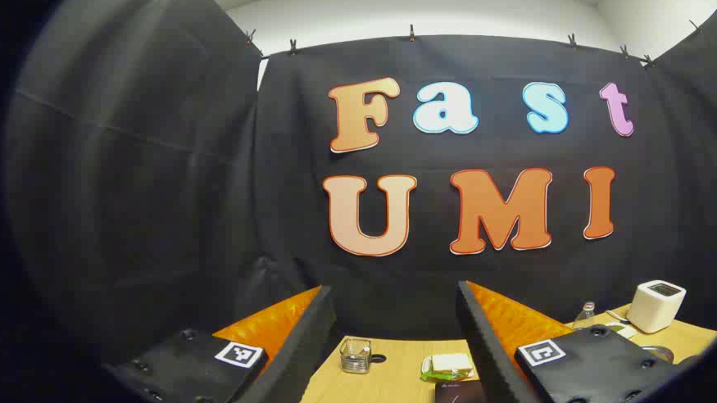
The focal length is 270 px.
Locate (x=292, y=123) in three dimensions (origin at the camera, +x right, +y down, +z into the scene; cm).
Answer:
(-26.2, -33.7, 95.7)

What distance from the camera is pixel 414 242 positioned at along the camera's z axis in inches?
32.14

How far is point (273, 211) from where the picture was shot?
95.1cm

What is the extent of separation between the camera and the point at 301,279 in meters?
0.93

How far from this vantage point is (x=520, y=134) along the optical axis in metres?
0.73

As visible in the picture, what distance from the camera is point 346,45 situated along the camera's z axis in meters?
0.94

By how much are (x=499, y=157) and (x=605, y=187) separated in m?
0.47

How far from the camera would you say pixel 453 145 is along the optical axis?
0.80 meters

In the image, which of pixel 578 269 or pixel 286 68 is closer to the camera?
pixel 578 269

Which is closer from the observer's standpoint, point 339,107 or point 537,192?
point 537,192

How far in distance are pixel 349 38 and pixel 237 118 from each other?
644mm

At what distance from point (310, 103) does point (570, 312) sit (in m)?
1.38

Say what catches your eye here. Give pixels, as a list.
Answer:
- small glass container (355, 355)
- white box appliance (656, 305)

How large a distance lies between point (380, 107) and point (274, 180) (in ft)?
1.64

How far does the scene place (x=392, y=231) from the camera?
0.84 m

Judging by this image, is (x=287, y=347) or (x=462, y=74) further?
(x=462, y=74)

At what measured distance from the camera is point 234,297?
75.3cm

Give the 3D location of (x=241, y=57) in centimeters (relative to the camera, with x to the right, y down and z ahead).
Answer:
(-48.7, -61.5, 81.1)
